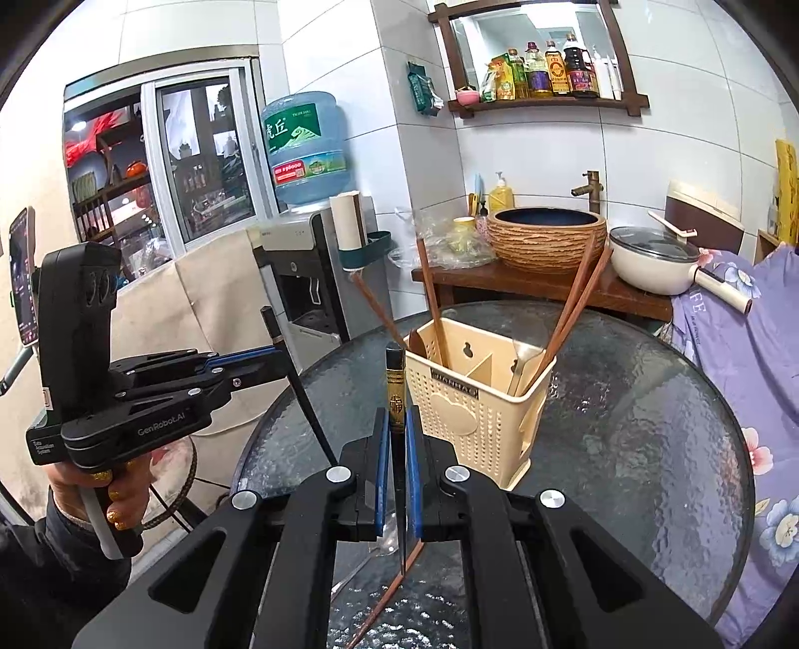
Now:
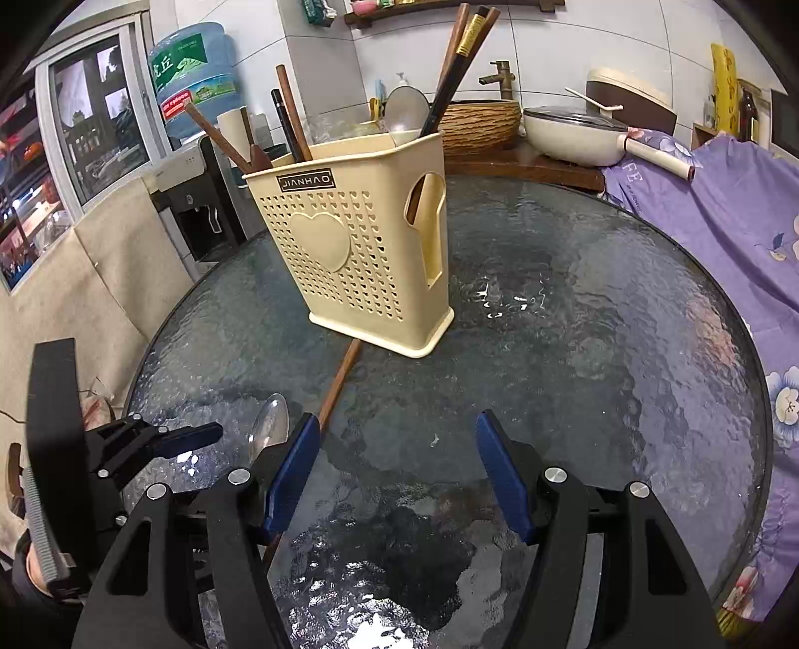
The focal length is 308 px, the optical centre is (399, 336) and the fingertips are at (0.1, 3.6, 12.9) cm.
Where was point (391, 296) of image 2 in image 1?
[495, 461]
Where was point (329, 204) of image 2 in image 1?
[469, 404]
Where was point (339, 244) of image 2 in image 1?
[468, 425]
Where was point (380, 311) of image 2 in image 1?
[483, 464]
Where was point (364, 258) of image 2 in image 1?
[483, 438]
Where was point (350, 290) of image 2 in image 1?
[465, 447]
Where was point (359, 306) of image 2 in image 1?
[468, 456]
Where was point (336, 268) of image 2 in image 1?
[459, 433]
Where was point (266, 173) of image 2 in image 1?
[423, 362]
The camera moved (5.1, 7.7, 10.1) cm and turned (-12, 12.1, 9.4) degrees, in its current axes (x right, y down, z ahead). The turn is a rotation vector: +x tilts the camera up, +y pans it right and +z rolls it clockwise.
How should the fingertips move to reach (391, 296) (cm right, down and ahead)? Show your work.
In image 1: (495, 461)
Lens distortion: too large to triangulate
Depth by eye ≈ 20.5 cm
Right of the camera = (x - centre x) · depth / focal length = (391 - 399) · 20.5 / 308 = -0.5 cm
Down from the camera = (y - centre y) · depth / focal length = (296 - 336) · 20.5 / 308 = -2.7 cm
From the fingertips = (right, down, depth) - fingertips = (-0.5, -2.7, 20.5) - (0.1, 3.6, 12.9) = (-0.6, -6.3, 7.6) cm
Is that point where the fingertips would close? no
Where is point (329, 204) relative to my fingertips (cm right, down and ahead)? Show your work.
In image 1: (469, 404)
Lens distortion: too large to triangulate
Depth by eye ≈ 16.8 cm
Right of the camera ≈ -4.1 cm
Down from the camera ≈ -7.8 cm
From the fingertips = (right, down, depth) - fingertips = (-4.1, -7.8, 16.8) - (0.1, 3.6, 12.9) = (-4.2, -11.4, 3.9) cm
Is that point where the fingertips would close? no
